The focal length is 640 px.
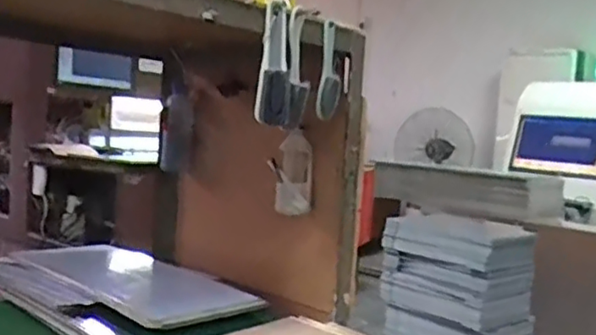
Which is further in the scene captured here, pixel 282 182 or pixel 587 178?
pixel 587 178

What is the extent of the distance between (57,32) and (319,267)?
34.65 inches

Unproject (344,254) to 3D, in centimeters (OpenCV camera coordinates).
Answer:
(8.7, 16.4, 120.6)

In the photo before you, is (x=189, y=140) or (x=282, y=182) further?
(x=189, y=140)

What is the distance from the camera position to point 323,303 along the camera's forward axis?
132.1 cm

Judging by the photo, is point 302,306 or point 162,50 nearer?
point 302,306

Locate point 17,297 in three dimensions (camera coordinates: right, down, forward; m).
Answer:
(-0.560, 0.260, 1.276)

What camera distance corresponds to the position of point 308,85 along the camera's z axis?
3.549 ft

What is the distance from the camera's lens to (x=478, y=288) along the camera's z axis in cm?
77.6

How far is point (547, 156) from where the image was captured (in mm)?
2178

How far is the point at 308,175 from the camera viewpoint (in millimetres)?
1276

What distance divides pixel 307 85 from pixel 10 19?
0.896 metres

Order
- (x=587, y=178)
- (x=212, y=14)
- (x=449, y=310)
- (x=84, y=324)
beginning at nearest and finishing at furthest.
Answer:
(x=449, y=310)
(x=212, y=14)
(x=84, y=324)
(x=587, y=178)

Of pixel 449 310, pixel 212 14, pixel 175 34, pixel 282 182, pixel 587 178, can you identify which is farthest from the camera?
pixel 587 178

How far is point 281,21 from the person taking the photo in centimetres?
105.3

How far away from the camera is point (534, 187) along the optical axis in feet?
5.796

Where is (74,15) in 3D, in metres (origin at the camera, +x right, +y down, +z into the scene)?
(-0.536, -0.364, 1.530)

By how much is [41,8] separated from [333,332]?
1038mm

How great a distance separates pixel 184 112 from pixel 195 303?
464mm

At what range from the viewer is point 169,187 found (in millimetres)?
1587

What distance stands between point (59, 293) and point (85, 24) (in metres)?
0.670

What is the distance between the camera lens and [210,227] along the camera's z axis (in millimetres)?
1500

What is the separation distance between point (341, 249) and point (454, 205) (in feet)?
2.802
